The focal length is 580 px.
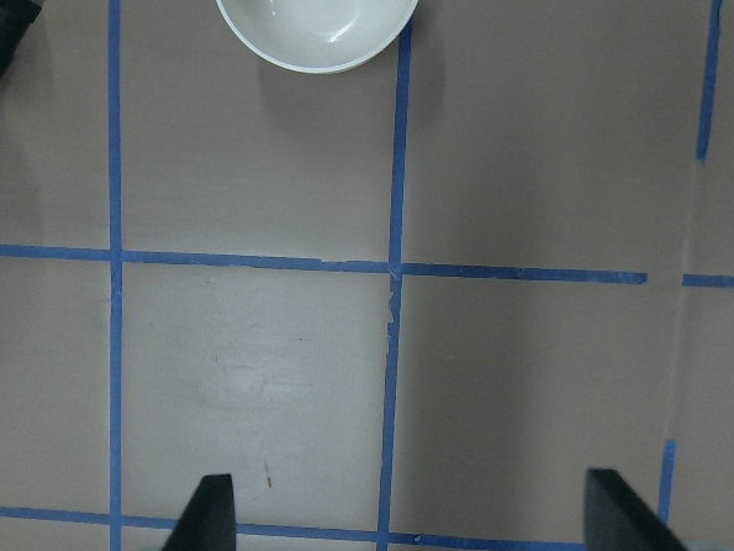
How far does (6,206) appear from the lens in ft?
1.609

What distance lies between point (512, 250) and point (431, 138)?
0.113 meters

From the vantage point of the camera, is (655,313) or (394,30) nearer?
(394,30)

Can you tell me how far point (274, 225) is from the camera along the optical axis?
48.4 cm

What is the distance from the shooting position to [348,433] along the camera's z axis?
50.5 cm

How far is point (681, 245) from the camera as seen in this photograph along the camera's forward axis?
1.544 ft

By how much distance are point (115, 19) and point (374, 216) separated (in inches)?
10.33

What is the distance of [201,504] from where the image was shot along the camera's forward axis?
12.2 centimetres

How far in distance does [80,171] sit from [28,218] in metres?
0.062

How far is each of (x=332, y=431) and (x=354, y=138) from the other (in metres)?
0.251

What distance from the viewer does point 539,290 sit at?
48.2cm

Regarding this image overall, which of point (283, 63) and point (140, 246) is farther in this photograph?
point (140, 246)

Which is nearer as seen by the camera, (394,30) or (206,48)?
(394,30)

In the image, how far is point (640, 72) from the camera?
1.486 feet

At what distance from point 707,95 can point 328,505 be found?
464 mm

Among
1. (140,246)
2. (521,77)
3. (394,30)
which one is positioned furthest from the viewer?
(140,246)

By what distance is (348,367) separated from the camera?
0.498 metres

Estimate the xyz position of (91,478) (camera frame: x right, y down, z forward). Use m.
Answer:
(-0.248, 0.183, 0.520)

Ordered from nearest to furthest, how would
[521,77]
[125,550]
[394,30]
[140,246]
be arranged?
1. [394,30]
2. [521,77]
3. [140,246]
4. [125,550]

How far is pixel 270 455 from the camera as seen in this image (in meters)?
0.511

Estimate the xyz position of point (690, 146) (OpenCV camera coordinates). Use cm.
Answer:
(25.8, -10.3, 45.9)

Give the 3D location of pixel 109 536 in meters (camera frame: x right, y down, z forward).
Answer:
(-0.237, 0.240, 0.529)

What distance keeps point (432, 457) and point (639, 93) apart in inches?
13.62
